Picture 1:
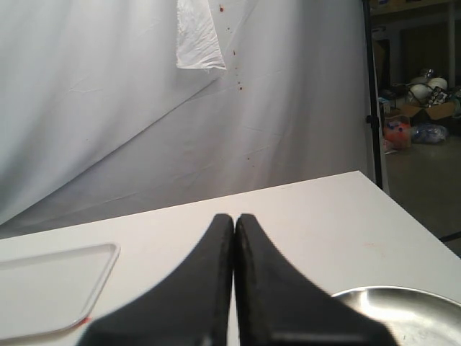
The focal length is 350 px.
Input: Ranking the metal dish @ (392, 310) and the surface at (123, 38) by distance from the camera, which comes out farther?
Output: The surface at (123, 38)
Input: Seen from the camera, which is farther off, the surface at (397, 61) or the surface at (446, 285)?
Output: The surface at (397, 61)
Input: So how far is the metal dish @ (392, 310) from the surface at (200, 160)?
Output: About 0.99 meters
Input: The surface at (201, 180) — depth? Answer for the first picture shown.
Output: About 1.34 meters
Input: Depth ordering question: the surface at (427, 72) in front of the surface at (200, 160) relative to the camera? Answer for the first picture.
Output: No
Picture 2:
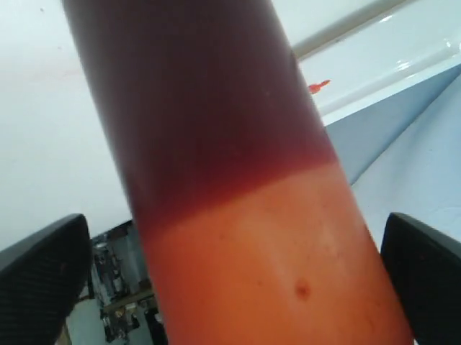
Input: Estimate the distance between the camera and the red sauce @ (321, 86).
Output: About 0.35 meters
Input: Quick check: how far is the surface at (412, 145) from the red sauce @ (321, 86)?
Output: About 0.74 meters
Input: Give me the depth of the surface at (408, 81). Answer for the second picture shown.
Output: About 0.47 meters
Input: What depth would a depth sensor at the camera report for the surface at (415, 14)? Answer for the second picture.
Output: About 0.27 meters
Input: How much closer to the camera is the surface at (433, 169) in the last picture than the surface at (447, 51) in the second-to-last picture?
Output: 3.49 meters
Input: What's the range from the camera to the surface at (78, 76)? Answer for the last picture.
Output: About 0.19 meters
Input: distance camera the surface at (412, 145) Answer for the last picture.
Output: About 0.97 meters
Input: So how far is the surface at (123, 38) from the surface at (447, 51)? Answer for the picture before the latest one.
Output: About 4.57 meters
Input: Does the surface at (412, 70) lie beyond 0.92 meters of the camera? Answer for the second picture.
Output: No
